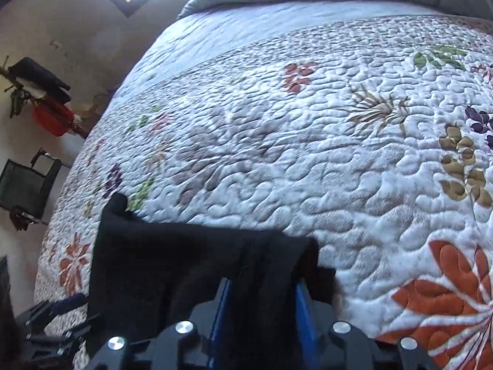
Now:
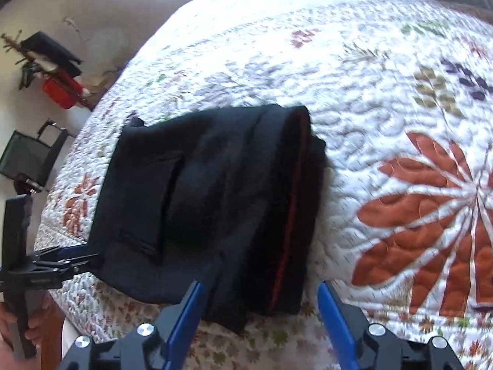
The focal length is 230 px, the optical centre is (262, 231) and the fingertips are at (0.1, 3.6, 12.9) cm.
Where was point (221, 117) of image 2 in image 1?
[211, 242]
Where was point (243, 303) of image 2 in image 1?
out of view
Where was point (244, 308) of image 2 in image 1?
out of view
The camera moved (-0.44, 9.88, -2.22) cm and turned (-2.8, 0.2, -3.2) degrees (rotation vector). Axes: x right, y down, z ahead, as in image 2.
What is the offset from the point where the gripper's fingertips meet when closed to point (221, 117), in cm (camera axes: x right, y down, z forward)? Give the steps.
Same point in image 1: (211, 242)
Lens distortion: too large to triangulate
Depth ≈ 17.9 cm
Right of the camera ≈ -3.5 cm
Down from the camera ≈ -9.8 cm
Offset = (right, down, depth) − fingertips = (-3.5, -9.8, 17.9) − (0.1, 3.6, 12.9) = (-3.6, -13.4, 5.0) cm
Would closing now pinch that exact spot? no
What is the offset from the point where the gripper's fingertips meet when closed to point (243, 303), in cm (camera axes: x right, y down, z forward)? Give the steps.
Same point in image 1: out of view, so can't triangulate
Depth ≈ 14.6 cm
Right of the camera ≈ -1.3 cm
Down from the camera ≈ 4.8 cm
Offset = (right, down, depth) − fingertips = (-1.3, 4.8, 14.6) − (0.1, 3.6, 12.9) = (-1.4, 1.2, 1.7) cm
Would closing now pinch that exact spot? maybe
